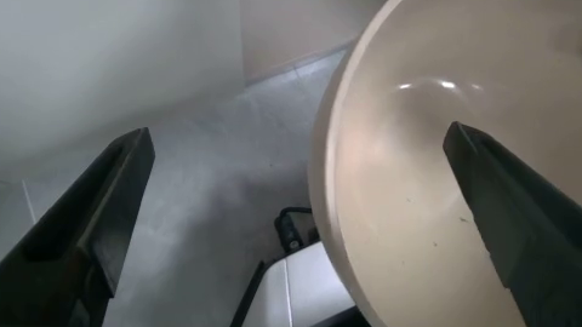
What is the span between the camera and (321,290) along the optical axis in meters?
0.483

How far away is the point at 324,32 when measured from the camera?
70.0 cm

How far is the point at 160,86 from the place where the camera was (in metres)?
0.514

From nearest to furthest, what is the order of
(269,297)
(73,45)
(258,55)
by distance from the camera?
(73,45), (269,297), (258,55)

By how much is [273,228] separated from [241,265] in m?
0.088

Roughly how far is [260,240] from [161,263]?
18.0cm

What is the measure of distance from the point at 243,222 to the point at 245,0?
1.307 ft

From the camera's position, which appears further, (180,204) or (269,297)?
(180,204)

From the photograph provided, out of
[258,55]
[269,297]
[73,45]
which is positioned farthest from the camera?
[258,55]

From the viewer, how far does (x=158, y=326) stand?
68.2 cm

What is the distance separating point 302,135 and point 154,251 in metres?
0.348

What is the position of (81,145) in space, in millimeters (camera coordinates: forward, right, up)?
(603, -329, 28)

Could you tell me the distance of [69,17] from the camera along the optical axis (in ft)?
1.035

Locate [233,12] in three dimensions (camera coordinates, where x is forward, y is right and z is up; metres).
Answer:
(0.416, -0.062, 0.161)

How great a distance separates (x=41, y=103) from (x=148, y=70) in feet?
0.402

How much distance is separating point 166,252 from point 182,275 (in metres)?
0.050

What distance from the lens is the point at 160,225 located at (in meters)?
0.705

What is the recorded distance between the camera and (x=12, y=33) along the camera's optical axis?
0.995 feet

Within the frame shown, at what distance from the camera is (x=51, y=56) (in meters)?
0.353

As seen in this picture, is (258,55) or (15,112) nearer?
(15,112)

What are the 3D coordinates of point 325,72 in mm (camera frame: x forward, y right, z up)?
(797, 69, 185)

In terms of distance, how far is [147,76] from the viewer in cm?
47.3
